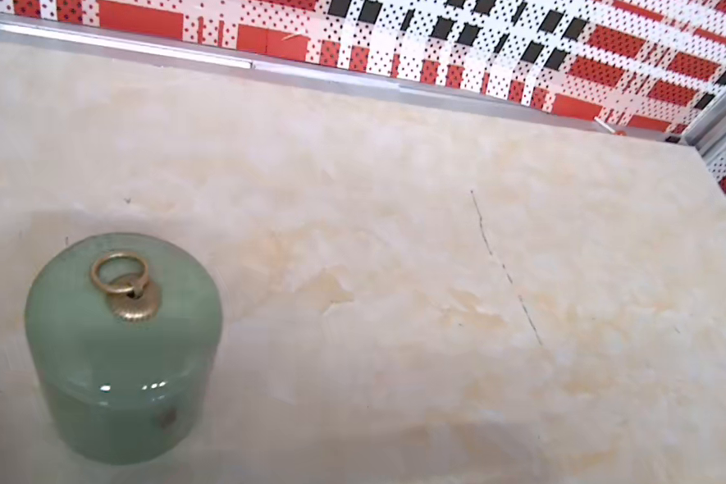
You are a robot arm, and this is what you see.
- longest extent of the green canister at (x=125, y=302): 107 millimeters
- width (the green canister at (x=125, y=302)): 75 millimeters
